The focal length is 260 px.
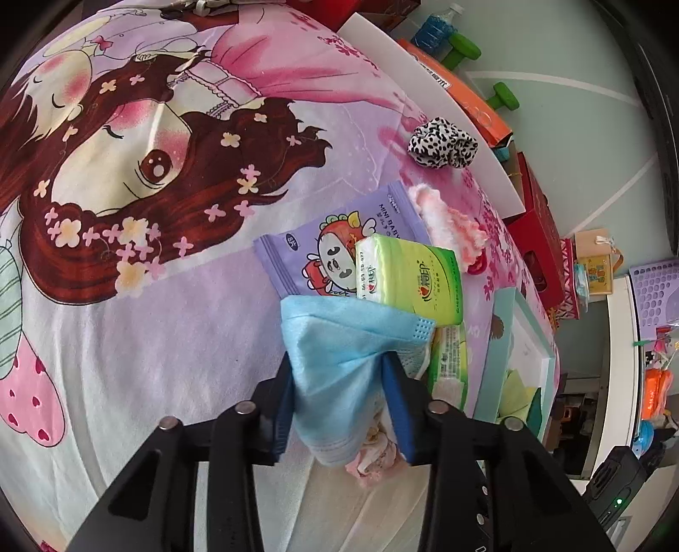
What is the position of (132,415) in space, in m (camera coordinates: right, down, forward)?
(-0.098, 0.059, 0.085)

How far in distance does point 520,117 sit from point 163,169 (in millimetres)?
733

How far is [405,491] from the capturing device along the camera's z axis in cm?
17.0

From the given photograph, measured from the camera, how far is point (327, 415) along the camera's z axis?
95mm

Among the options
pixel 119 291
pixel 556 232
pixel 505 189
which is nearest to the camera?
pixel 119 291

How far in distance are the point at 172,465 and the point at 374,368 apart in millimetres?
83

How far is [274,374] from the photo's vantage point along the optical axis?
0.129 metres

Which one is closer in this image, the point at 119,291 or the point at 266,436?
the point at 266,436

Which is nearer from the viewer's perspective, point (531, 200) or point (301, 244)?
point (301, 244)

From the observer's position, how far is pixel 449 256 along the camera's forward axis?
144 mm

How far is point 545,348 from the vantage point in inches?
14.85

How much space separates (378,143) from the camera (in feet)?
0.670

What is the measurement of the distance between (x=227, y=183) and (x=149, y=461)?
136 mm

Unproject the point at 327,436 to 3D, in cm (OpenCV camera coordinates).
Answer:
(-0.4, 5.9, 9.4)

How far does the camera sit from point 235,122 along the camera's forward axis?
5.21 inches

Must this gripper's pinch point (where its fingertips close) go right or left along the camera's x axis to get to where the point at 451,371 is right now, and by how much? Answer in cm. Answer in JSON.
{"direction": "right", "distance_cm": 6.2}

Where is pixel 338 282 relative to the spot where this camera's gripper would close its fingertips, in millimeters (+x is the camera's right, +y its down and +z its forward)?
(1, -40, 5)

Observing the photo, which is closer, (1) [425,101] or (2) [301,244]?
(2) [301,244]

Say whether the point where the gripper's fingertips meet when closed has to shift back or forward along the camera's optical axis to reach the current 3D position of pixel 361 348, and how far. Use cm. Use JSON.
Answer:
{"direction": "back", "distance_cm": 2.7}

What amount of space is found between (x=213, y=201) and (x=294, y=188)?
51 mm

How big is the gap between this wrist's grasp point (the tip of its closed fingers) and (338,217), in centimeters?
7.8

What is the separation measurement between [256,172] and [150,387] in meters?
0.130

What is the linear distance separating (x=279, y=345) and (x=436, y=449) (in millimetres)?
95

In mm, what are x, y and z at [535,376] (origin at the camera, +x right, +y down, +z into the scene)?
(380, 162, 376)

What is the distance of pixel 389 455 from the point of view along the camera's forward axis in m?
0.131

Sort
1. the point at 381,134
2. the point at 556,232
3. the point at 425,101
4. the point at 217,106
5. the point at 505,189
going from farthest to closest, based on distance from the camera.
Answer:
the point at 556,232 → the point at 505,189 → the point at 425,101 → the point at 381,134 → the point at 217,106

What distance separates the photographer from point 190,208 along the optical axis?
4.54 inches
